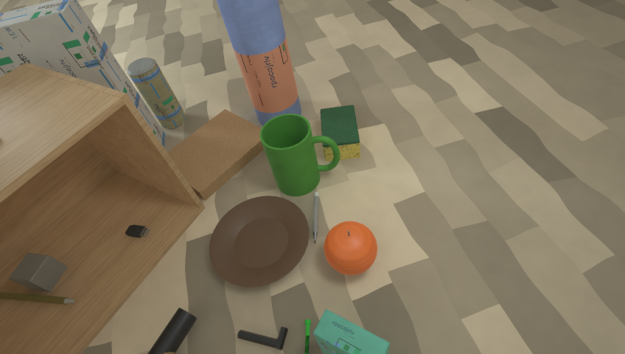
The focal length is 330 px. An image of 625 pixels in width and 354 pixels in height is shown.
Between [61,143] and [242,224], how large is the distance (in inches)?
9.71

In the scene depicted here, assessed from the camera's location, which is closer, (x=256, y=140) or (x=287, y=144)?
(x=287, y=144)

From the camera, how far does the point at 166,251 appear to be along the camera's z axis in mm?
492

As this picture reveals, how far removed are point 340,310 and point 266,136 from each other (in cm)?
25.8

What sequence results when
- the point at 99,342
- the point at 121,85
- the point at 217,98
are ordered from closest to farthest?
the point at 99,342
the point at 121,85
the point at 217,98

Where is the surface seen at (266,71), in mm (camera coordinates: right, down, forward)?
(-74, -171, 537)

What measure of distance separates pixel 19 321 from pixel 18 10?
42.3 cm

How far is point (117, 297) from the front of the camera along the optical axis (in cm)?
44.9

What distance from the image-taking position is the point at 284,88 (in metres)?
0.574

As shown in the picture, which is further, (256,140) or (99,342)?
(256,140)

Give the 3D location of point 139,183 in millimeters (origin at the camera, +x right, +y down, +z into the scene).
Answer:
(-302, 11, 582)

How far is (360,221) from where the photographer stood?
480 mm

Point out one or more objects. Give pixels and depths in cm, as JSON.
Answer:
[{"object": "sponge", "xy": [340, 131], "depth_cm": 54.4}, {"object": "mug", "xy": [295, 159], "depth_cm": 46.1}, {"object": "hex key", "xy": [265, 339], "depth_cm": 38.8}, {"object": "cube", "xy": [38, 272], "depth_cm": 45.0}]

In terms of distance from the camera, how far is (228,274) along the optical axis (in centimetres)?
44.1

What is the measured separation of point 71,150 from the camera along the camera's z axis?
535mm

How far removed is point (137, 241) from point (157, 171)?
0.367 feet

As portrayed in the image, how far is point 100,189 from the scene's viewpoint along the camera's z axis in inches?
23.04

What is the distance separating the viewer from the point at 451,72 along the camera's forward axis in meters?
0.666
